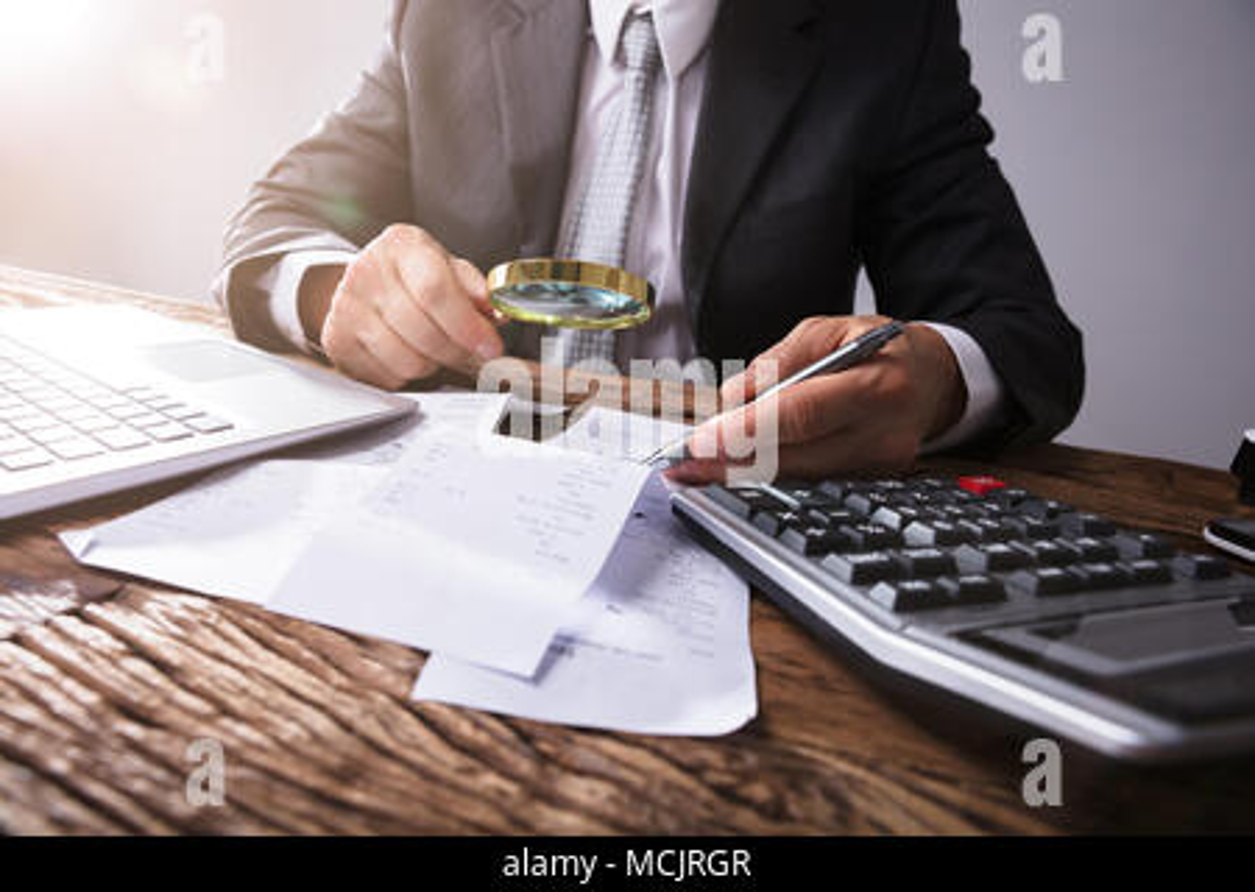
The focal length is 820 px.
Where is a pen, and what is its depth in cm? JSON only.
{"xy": [799, 377], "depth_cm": 36.1}
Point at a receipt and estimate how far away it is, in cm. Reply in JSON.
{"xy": [469, 550], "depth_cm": 25.2}
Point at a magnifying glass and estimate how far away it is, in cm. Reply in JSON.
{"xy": [570, 294], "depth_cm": 42.4}
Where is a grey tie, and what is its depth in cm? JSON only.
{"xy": [612, 188], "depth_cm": 70.8}
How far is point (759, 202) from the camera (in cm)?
64.5
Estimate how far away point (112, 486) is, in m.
0.282
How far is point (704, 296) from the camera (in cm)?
65.4
